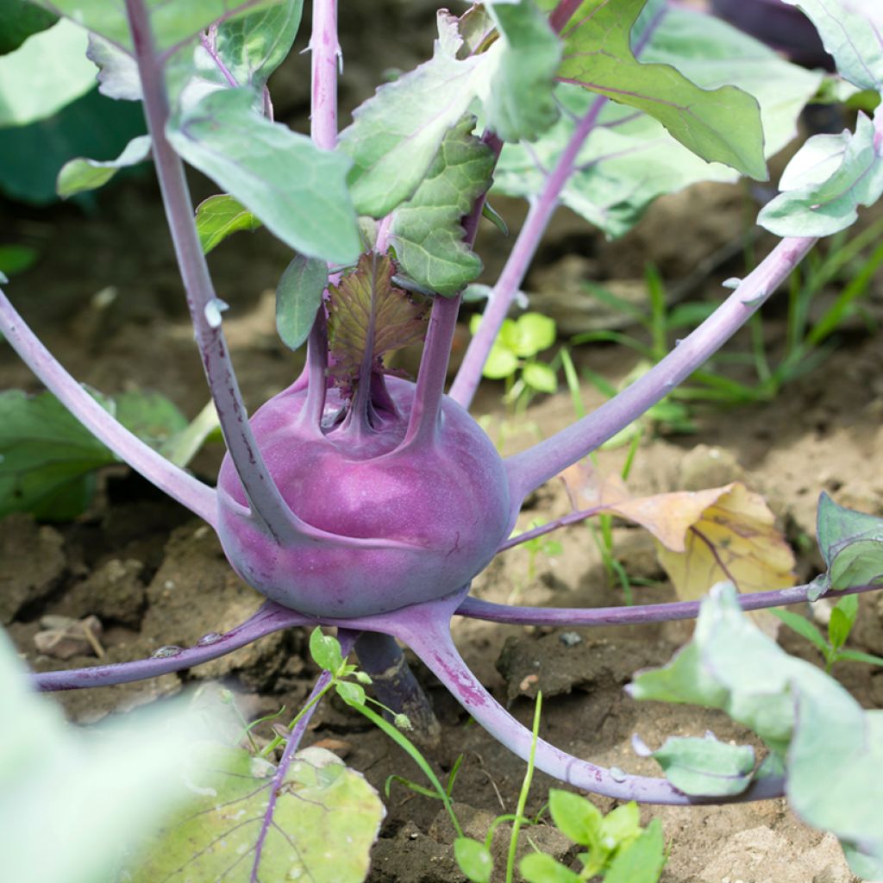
Question: Measure the straight-line distance from the green leaf at (642, 141) to the yellowing leaf at (698, 532).
A) 15.3 cm B) 32.7 cm C) 150.1 cm D) 70.1 cm
Answer: A

